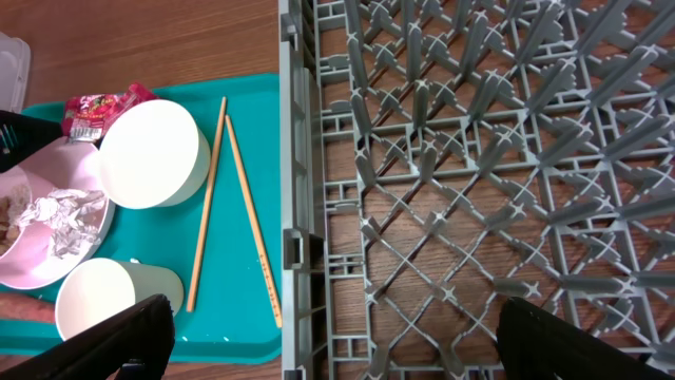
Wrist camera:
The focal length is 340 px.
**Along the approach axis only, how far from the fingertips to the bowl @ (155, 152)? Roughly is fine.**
29 centimeters

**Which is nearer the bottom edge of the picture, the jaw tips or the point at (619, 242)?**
The jaw tips

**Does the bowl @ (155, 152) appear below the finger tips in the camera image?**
No

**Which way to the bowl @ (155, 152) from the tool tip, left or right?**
Left

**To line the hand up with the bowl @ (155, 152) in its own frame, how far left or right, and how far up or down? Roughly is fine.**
20 centimeters left, 5 centimeters down

